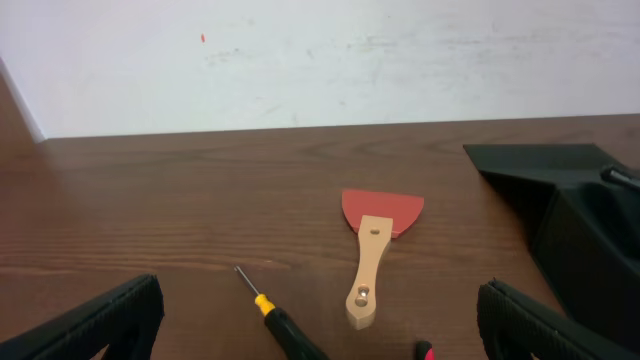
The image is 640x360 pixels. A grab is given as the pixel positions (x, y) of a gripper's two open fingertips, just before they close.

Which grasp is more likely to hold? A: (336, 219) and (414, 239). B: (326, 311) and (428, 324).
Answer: A

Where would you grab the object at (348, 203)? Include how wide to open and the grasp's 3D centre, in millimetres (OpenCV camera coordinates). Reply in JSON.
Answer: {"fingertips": [[346, 246], [399, 255]], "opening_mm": 54, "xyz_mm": [51, 71, 330]}

